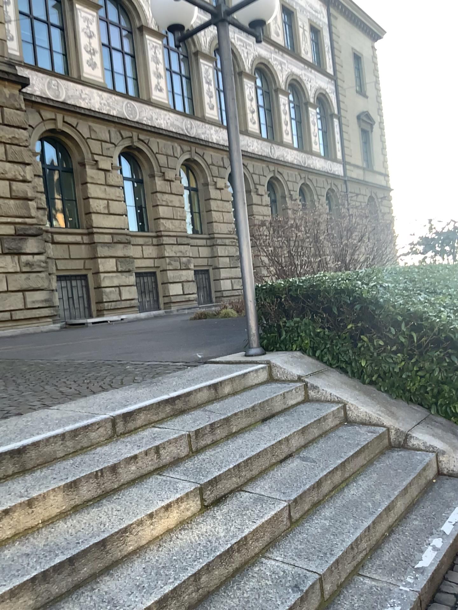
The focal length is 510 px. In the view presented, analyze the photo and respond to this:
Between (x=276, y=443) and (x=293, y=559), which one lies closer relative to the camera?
(x=293, y=559)

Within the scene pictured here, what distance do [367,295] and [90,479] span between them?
9.48 feet

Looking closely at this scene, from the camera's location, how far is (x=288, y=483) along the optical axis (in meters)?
2.86

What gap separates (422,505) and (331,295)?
2094 mm

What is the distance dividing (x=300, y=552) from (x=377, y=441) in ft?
4.57

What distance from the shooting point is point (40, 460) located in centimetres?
260

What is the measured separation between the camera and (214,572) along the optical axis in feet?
7.18

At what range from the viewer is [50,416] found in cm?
304

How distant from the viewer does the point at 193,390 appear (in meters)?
3.65

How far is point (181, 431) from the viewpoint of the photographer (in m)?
3.10

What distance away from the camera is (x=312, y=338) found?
4.79 m

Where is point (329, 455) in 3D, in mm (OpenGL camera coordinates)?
(640, -993, -3230)

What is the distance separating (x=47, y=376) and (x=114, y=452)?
1.96 m

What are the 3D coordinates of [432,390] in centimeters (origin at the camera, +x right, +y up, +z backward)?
(164, -74, -411)

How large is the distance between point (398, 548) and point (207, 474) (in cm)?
105

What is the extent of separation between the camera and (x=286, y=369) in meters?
4.41

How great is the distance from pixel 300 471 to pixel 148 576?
1211 millimetres

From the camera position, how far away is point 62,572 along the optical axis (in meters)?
2.01

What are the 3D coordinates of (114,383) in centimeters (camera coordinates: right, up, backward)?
(-90, -68, -405)
